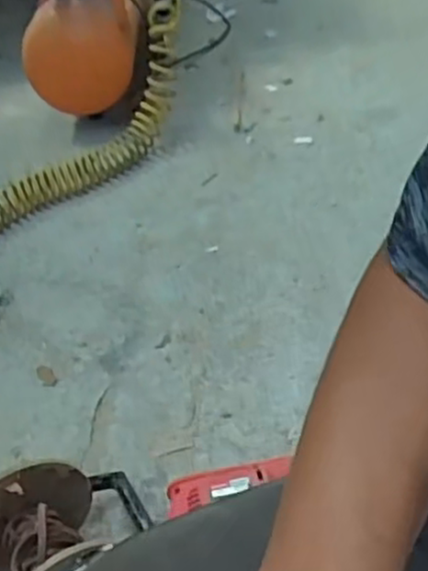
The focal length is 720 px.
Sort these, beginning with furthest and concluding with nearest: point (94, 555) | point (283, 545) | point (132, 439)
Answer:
point (132, 439), point (94, 555), point (283, 545)

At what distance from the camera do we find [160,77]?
147.5 centimetres

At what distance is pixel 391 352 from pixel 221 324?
739 millimetres

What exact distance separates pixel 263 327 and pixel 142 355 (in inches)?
7.23

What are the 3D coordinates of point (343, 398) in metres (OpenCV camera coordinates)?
(0.061, 0.054, 0.342)

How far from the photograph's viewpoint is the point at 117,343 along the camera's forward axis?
1054mm

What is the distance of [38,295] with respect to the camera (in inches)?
46.09

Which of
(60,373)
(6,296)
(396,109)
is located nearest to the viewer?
(60,373)

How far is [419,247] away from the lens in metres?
0.351

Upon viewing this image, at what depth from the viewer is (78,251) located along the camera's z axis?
124.3 centimetres

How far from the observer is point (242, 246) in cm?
121.9

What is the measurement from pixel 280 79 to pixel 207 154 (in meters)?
0.371

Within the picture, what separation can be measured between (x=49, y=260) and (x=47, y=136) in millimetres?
469

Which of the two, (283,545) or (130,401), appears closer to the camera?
(283,545)

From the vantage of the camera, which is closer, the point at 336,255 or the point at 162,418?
the point at 162,418

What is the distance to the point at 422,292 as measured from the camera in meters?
0.347

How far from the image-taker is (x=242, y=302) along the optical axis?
43.87 inches

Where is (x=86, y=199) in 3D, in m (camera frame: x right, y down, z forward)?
(-0.236, -0.158, 1.342)

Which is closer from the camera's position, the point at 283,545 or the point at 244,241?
the point at 283,545

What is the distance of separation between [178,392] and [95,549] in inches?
14.25

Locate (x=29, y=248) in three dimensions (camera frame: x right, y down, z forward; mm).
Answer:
(-326, -66, 1265)

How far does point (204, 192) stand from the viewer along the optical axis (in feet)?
4.453

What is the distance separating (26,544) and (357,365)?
0.467 meters
